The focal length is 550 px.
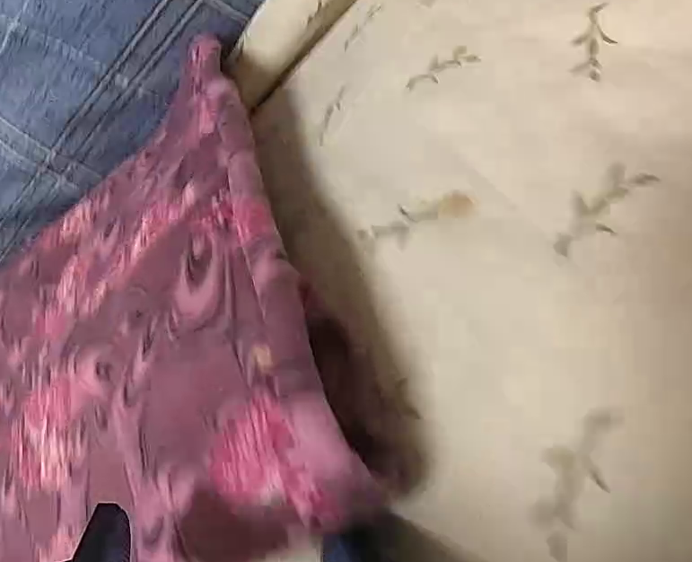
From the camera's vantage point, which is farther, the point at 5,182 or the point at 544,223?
the point at 5,182

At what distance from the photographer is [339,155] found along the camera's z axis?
0.167 meters

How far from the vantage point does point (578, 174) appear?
4.26 inches

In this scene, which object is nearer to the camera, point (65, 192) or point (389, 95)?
point (389, 95)

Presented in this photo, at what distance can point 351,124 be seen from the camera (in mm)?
170

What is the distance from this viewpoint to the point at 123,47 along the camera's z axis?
27.1 centimetres

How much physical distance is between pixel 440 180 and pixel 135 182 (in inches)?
6.47

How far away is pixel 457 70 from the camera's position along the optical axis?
14.6 cm

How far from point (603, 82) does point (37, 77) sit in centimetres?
29.5

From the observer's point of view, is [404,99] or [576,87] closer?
[576,87]

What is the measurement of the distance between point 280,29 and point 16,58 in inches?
6.22

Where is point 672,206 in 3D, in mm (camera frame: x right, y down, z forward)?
(63, -16, 91)

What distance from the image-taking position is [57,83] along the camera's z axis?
0.277m

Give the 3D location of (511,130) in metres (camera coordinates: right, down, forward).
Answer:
(0.040, -0.036, 0.125)

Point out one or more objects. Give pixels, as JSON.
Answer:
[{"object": "garment", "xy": [136, 368]}]

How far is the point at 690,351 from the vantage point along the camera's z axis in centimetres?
8.0

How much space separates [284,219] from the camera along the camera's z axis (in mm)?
174
